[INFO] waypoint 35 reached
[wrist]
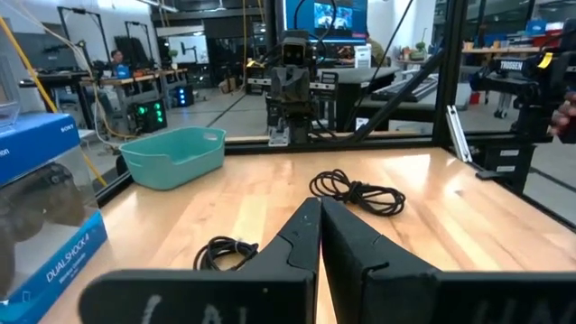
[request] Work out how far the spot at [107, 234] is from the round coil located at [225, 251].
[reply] They're about 201 millimeters apart.
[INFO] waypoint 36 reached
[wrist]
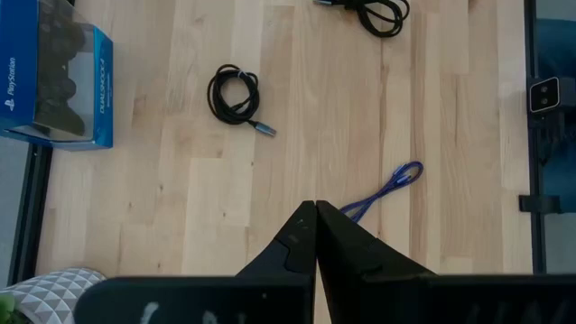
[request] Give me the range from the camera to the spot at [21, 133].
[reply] Estimated at 320 millimeters.
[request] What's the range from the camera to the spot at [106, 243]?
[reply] It's roughly 414 millimeters from the lens.
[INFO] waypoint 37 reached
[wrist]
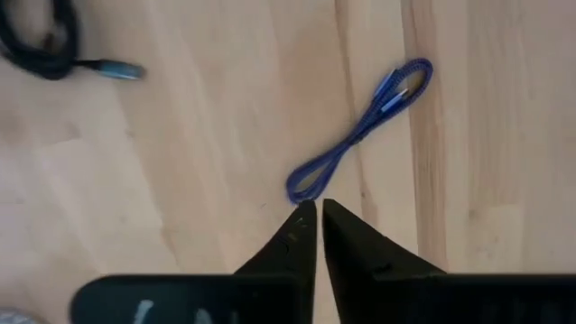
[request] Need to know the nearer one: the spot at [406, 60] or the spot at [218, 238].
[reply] The spot at [406, 60] is closer to the camera.
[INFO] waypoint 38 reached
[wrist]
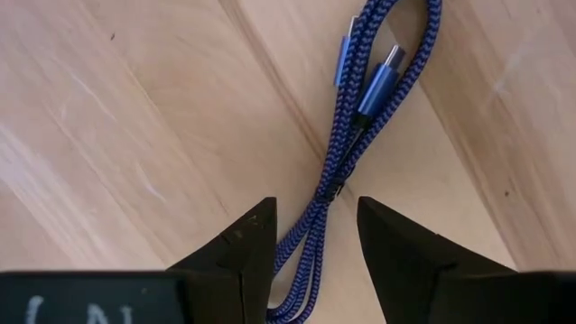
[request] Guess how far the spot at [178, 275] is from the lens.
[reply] Its depth is about 35 millimeters.
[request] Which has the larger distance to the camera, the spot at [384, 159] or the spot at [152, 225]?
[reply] The spot at [152, 225] is further.
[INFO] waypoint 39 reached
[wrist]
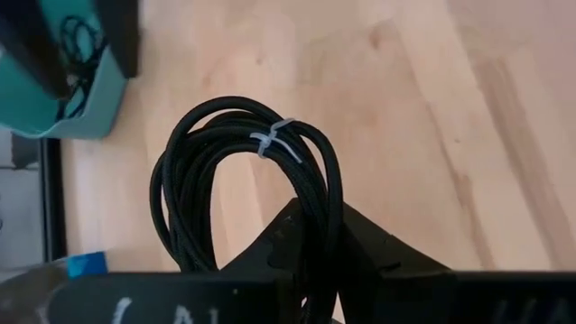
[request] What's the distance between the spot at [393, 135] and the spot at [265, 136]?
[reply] They're about 210 millimeters apart.
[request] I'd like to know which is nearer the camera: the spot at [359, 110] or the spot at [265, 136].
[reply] The spot at [265, 136] is in front.
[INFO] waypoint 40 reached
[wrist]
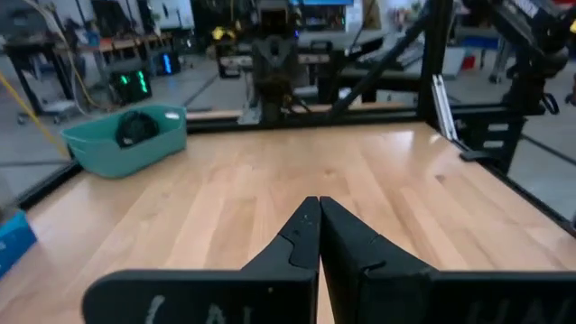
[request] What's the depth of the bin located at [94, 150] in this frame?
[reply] Roughly 480 millimeters.
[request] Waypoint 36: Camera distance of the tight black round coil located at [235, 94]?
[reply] 444 millimeters.
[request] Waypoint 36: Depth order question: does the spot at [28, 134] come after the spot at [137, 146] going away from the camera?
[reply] Nope
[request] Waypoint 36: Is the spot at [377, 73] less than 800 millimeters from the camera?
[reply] Yep
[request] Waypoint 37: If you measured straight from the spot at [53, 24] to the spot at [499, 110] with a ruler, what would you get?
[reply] Looks like 354 millimeters.
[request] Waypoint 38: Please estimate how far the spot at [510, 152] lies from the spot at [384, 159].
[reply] About 46 millimeters apart.
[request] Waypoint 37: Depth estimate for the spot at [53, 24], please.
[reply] About 226 millimeters.
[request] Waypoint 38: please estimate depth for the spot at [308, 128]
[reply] The depth is 116 millimeters.
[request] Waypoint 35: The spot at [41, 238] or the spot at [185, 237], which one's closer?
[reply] The spot at [41, 238], I think.
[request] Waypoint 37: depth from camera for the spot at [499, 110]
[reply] The depth is 227 millimeters.
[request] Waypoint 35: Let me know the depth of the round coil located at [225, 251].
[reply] It's roughly 372 millimeters from the lens.
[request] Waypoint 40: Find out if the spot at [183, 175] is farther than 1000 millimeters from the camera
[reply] Nope
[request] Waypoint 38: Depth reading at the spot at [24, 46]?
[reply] Estimated at 126 millimeters.
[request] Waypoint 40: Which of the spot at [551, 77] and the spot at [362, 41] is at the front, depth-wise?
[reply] It's the spot at [551, 77].
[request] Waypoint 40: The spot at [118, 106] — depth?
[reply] Close to 4235 millimeters.
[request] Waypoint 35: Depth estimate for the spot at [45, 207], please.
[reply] Approximately 316 millimeters.
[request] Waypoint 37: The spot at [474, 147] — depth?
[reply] 237 millimeters.
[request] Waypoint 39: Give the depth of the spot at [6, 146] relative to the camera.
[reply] Depth: 461 millimeters.
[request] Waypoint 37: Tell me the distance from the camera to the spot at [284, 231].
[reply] 76 millimeters or so.
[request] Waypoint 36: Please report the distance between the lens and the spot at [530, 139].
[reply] The spot at [530, 139] sits about 441 millimeters away.
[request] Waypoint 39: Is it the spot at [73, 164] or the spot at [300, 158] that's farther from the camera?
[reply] Looks like the spot at [73, 164].
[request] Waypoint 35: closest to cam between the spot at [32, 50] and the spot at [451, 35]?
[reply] The spot at [451, 35] sits closer.
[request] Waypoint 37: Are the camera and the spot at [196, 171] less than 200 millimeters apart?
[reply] Nope
